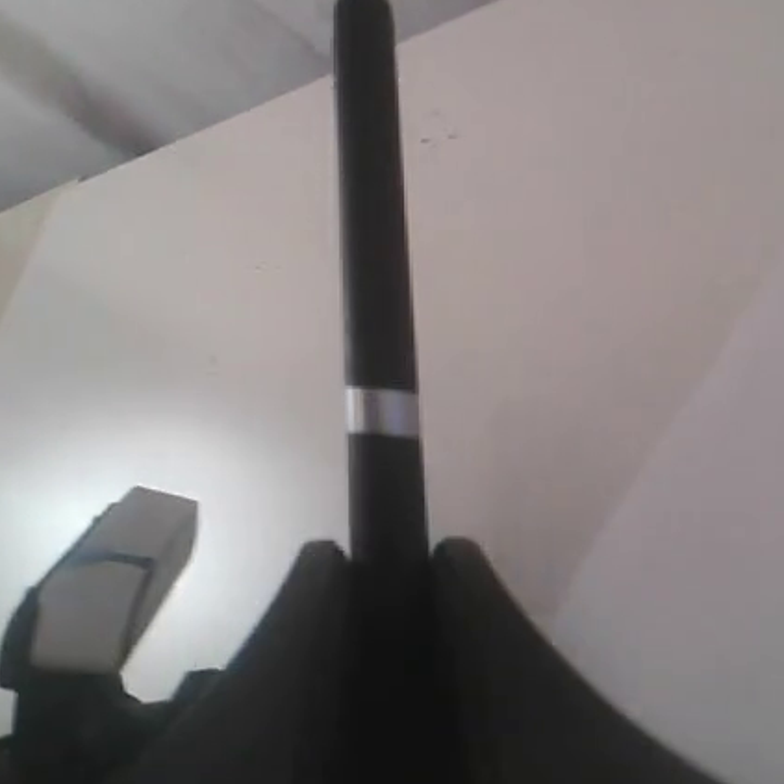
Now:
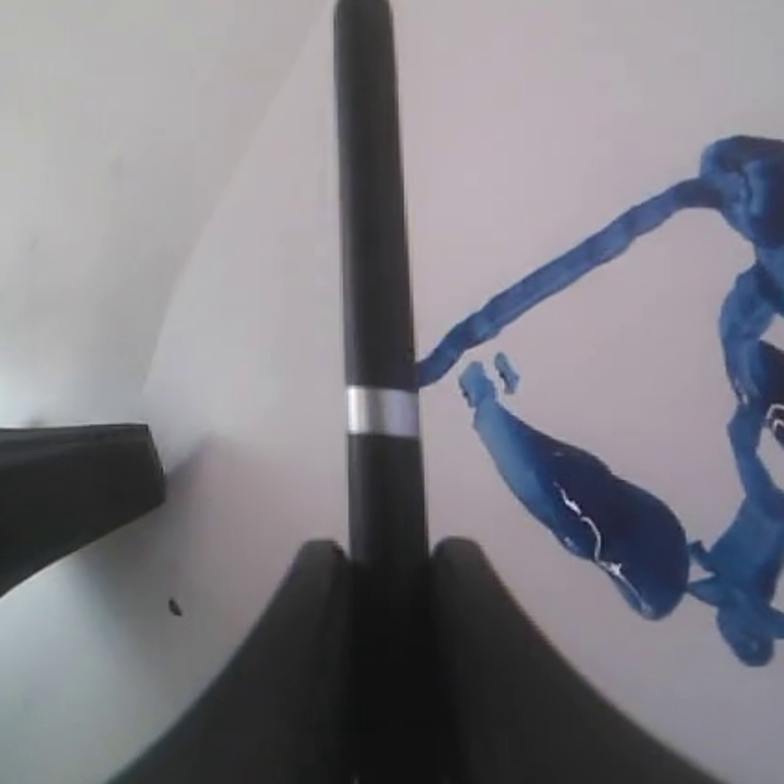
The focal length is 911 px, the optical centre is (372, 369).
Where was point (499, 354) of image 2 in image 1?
out of view
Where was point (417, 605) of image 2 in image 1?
on the gripper
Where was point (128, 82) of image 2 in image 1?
[516, 329]
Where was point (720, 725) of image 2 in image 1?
out of view
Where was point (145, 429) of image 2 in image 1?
hidden
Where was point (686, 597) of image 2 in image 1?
out of view
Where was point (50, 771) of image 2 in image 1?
out of view
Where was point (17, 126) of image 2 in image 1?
hidden
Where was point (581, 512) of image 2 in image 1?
out of view
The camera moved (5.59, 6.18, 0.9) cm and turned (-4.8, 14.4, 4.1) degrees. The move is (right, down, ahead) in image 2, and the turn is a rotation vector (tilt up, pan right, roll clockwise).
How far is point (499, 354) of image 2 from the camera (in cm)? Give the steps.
Same point in image 1: out of view, so can't triangulate
Depth by eye: about 21.1 cm
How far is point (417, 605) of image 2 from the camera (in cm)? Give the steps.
Same point in image 1: it moves with the camera, so can't triangulate
Depth by eye: about 10.4 cm
